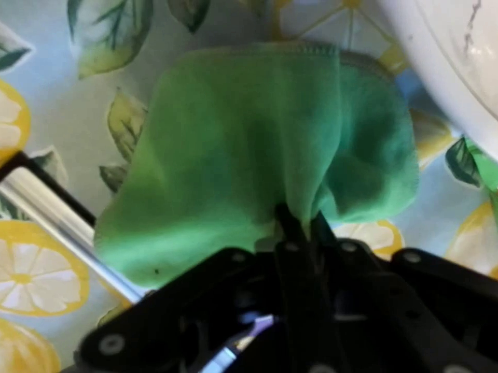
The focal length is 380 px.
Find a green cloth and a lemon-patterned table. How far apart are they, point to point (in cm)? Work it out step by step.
Green cloth: at (231, 155), depth ~ 15.9 cm
Lemon-patterned table: at (70, 104), depth ~ 17.4 cm
Difference across the image ~ 7.8 cm
Depth difference = 17.4 - 15.9 = 1.5 cm
Straight-line distance = sqrt(difference across the image**2 + depth difference**2) = sqrt(7.8**2 + 1.5**2) = 7.9 cm
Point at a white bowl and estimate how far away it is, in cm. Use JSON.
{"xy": [480, 62], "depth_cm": 13.0}
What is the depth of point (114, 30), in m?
0.160
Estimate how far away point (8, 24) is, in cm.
15.7
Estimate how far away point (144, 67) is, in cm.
16.8
